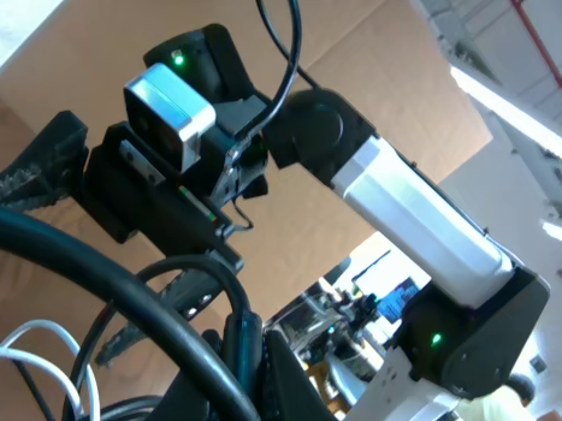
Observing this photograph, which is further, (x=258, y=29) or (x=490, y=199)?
(x=490, y=199)

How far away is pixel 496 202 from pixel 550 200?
0.509 meters

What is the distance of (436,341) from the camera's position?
0.360 meters

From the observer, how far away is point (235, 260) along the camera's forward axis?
22.1cm

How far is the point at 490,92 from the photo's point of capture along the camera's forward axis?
3027mm

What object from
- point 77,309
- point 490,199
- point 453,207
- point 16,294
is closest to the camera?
point 453,207

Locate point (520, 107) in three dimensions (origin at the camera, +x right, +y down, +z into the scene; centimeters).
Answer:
(170.4, -73.6, 294.1)

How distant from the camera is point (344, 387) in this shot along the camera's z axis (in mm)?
1975

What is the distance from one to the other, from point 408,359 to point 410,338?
0.020 m

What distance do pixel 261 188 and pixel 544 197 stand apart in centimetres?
417.7

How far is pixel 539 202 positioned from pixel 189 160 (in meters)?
4.286

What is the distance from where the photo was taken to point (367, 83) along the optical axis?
866 millimetres

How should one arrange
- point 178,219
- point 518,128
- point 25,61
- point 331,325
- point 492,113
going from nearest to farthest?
1. point 178,219
2. point 25,61
3. point 331,325
4. point 518,128
5. point 492,113

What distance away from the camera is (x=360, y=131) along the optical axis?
0.294 metres

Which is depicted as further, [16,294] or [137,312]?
[16,294]

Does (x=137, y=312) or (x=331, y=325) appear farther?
(x=331, y=325)

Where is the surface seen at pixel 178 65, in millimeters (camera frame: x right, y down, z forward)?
(-73, -103, 272)

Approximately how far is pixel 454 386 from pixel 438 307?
6.8cm

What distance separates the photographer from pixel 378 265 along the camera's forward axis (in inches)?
123.95

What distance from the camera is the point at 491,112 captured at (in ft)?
11.222

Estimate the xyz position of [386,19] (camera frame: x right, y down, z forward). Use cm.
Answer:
(21.8, -39.5, 83.0)

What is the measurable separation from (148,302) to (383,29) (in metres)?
0.901

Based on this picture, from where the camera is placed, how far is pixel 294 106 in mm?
280
